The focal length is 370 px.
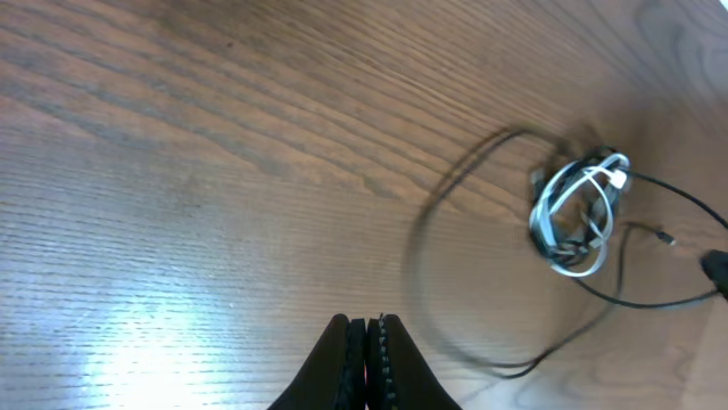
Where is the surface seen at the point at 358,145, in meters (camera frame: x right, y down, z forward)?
(-0.006, -0.044, 0.273)

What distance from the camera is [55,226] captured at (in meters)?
0.194

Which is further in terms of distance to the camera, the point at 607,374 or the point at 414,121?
the point at 607,374

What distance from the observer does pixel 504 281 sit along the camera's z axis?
15.36 inches

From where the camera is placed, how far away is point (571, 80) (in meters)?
0.378

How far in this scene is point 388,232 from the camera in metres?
0.302

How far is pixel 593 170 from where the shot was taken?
40.2 centimetres

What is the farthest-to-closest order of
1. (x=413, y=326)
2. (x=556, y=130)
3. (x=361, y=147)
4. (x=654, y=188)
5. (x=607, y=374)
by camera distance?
(x=607, y=374) → (x=654, y=188) → (x=556, y=130) → (x=413, y=326) → (x=361, y=147)

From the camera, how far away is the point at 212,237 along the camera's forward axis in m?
0.235

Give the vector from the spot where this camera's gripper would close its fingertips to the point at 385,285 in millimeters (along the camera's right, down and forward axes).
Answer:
(16, 33, 216)

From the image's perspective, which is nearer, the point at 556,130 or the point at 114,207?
the point at 114,207

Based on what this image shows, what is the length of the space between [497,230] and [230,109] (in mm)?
270

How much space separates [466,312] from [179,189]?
0.286 metres

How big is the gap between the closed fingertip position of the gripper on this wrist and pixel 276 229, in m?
0.172

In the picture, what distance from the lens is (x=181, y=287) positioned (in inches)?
9.13

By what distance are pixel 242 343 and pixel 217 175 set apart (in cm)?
12.0

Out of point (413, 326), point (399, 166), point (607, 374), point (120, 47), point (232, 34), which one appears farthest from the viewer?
point (607, 374)

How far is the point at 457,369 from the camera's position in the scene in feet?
1.254

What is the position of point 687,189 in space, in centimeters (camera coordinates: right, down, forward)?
(49.6, -2.4, 56.5)

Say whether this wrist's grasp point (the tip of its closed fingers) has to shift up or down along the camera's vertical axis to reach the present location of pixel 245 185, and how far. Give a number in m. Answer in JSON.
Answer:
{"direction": "up", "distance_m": 0.047}

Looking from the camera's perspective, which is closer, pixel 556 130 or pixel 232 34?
pixel 232 34

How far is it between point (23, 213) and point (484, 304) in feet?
1.209

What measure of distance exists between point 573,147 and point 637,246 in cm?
23.6

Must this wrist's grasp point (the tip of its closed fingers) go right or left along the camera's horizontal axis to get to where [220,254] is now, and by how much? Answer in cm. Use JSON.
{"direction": "left", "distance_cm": 9.4}

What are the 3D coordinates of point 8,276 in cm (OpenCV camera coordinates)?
(-18.5, 3.7, 18.9)

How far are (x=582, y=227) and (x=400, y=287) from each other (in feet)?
0.867

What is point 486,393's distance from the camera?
1.366 ft
